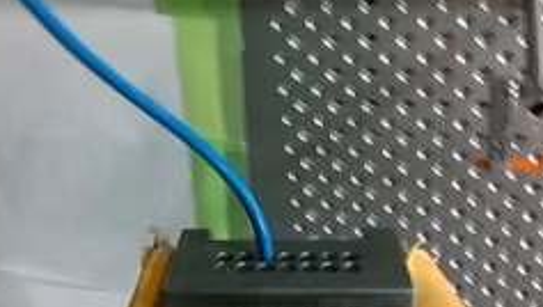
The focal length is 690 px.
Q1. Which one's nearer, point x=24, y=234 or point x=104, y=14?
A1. Point x=104, y=14

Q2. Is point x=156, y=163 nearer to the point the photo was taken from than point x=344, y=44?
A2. No

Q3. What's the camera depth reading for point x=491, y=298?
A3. 0.440 m

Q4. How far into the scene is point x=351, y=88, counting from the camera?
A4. 0.395 m

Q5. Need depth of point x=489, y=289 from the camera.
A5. 0.439 m

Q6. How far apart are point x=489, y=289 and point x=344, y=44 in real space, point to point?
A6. 0.187 m

